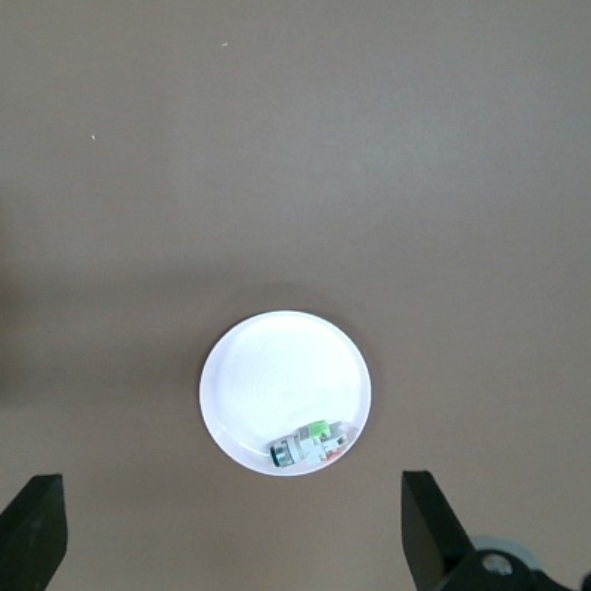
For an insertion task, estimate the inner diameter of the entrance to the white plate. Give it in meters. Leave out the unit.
0.170
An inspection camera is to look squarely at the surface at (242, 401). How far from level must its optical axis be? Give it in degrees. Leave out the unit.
88
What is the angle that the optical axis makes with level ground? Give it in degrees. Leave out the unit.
80
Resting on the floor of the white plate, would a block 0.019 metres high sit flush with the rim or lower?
no
